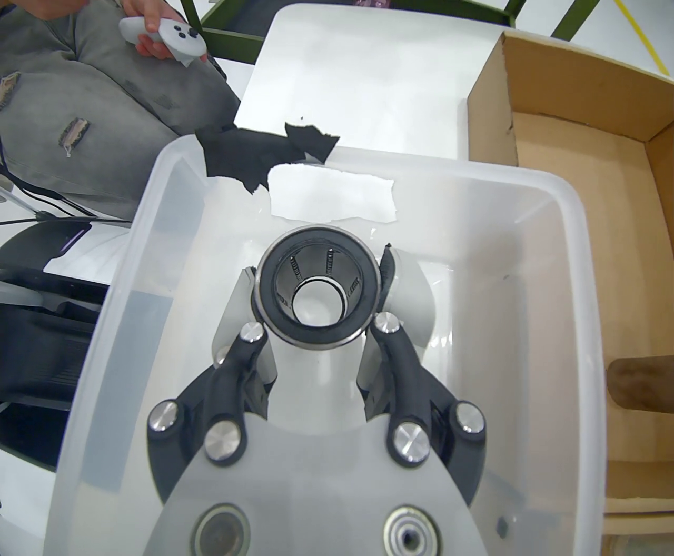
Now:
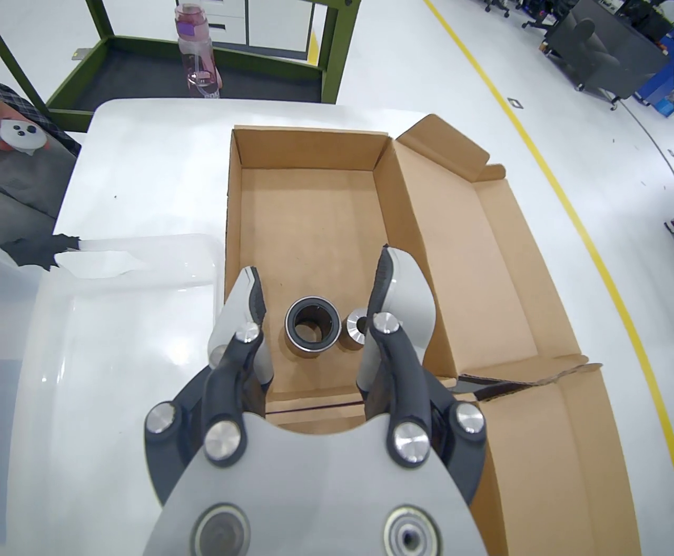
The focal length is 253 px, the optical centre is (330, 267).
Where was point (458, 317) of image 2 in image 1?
out of view
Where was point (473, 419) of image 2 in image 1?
on the gripper
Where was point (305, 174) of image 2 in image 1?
[557, 126]
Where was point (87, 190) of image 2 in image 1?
[267, 105]
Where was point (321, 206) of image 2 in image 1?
[584, 178]
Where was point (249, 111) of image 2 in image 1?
[470, 33]
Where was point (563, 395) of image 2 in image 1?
out of view
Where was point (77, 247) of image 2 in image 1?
[327, 158]
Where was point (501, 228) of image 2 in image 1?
out of view
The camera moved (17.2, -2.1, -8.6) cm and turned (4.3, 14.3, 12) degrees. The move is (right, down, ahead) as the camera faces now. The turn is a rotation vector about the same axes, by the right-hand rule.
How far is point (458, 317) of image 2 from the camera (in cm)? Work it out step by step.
Same point in image 1: out of view, so can't triangulate
Depth by eye ≈ 26.8 cm
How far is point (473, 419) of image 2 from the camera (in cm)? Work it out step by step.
Same point in image 1: it moves with the camera, so can't triangulate
Depth by eye ≈ 6.8 cm
